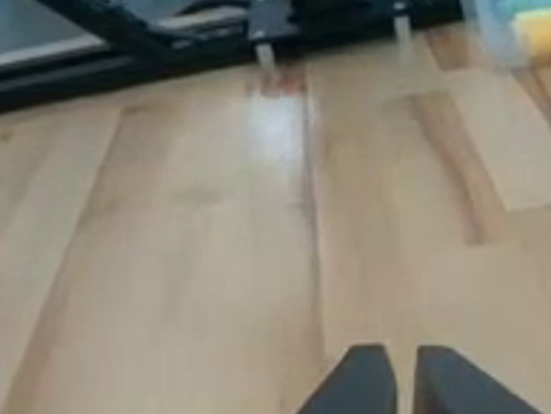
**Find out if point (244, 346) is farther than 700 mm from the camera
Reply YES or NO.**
NO

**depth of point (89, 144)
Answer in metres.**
0.647 m

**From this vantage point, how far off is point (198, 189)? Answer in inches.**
21.5 in

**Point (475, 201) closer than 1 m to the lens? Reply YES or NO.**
YES

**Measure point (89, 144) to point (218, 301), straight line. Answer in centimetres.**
25.2 cm

